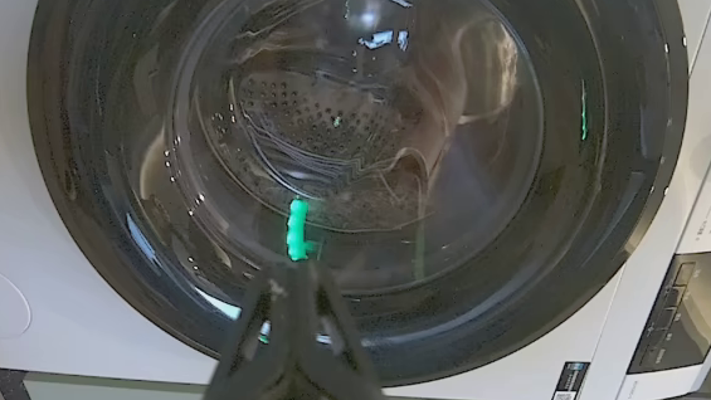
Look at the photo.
How far back from the lens is the spot at pixel (28, 115)? In centimeters, please. Tell me briefly.
About 45.6 centimeters.

Which of the two, the spot at pixel (604, 371) or the spot at pixel (487, 37), is further from the camera? Tell me briefly.
It's the spot at pixel (604, 371).

If I'm looking through this camera, how far away is the spot at pixel (605, 371)? In centimeters, please. Tell me briefly.
Approximately 63.5 centimeters.

